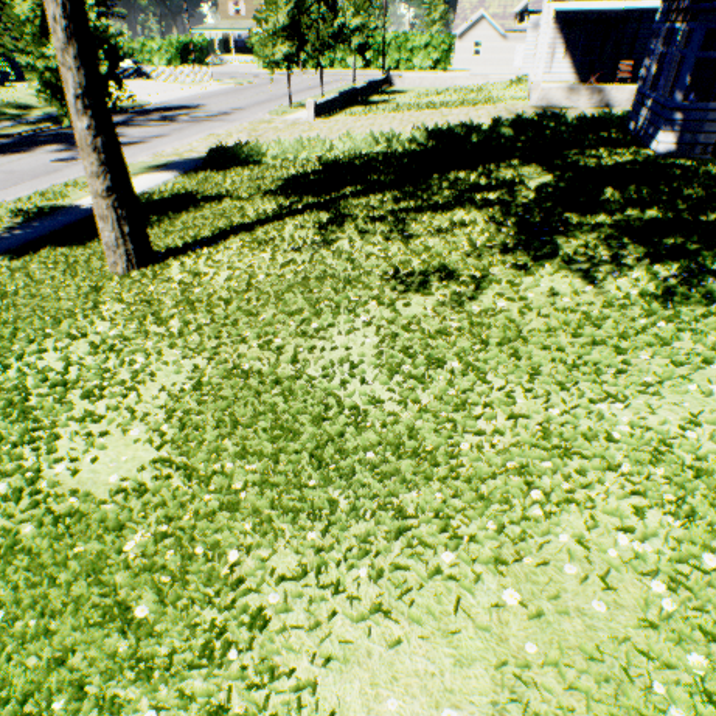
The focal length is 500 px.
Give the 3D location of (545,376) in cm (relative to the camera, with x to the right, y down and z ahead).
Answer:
(178, 18, 476)

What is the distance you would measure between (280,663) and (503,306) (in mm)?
4535

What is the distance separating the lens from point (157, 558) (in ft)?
11.2

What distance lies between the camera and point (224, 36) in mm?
69096

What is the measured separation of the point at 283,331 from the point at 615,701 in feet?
15.5

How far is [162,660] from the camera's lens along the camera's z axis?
2.80 meters

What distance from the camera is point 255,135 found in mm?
22673

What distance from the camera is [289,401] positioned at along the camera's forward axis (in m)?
4.79

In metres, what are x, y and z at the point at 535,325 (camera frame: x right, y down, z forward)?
(2.03, -0.37, 5.79)

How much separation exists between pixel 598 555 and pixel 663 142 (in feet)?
40.4

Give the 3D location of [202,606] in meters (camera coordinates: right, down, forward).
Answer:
(-0.99, 1.58, 3.10)

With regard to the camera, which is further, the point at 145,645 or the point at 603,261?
the point at 603,261

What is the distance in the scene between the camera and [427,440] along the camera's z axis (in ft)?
13.7

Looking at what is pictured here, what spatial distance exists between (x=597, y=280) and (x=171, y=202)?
10.9 meters

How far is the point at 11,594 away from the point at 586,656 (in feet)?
11.8

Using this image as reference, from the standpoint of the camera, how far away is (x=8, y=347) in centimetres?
676

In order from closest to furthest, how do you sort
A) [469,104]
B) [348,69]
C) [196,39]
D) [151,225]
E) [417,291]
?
1. [417,291]
2. [151,225]
3. [469,104]
4. [348,69]
5. [196,39]

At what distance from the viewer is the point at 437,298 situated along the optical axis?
21.5ft

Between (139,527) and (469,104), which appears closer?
(139,527)

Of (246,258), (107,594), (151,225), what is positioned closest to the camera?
(107,594)

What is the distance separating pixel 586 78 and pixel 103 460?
105 ft

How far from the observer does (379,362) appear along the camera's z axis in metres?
5.27

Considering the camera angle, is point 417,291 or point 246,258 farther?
point 246,258
